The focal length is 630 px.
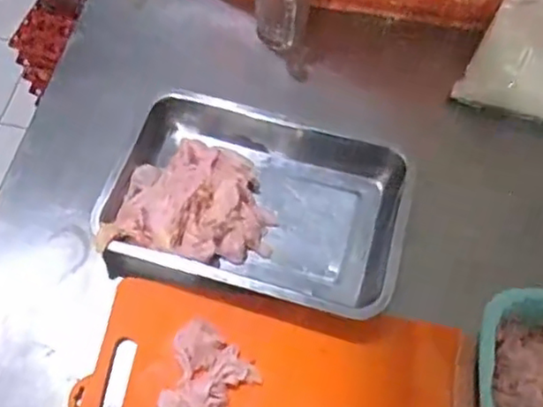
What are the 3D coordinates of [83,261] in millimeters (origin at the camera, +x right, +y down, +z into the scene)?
(-219, 68, 721)

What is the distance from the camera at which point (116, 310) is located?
612mm

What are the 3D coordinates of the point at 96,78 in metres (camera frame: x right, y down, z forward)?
(-0.222, -0.159, 0.790)

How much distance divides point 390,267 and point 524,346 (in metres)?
0.137

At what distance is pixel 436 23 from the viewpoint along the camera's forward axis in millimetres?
797

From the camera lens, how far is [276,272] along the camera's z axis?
654 millimetres

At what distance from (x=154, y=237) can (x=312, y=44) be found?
0.362 meters

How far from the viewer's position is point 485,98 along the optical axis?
754 mm

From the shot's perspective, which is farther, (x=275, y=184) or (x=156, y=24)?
(x=156, y=24)

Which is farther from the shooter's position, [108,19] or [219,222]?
[108,19]

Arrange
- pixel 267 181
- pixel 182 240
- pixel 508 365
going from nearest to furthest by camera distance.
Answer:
1. pixel 508 365
2. pixel 182 240
3. pixel 267 181

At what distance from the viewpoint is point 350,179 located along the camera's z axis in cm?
71.7

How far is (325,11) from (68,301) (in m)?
0.478

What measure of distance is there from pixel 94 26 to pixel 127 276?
1.151 feet

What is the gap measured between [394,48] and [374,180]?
211mm

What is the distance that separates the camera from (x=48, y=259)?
27.63 inches

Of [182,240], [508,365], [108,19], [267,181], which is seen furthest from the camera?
[108,19]

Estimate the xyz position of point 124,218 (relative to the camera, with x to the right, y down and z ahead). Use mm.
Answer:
(-148, 15, 630)

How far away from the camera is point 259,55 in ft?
2.763

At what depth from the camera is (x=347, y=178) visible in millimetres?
717

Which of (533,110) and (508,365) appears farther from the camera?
(533,110)

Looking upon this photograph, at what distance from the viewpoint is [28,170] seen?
744 millimetres

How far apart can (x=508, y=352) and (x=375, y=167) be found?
0.240 metres
